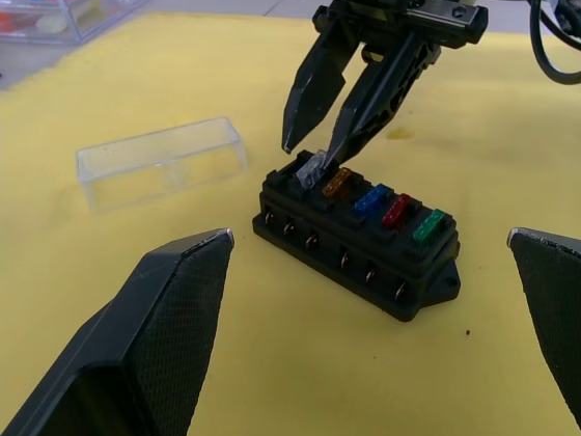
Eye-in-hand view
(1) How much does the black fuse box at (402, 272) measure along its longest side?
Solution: 99 millimetres
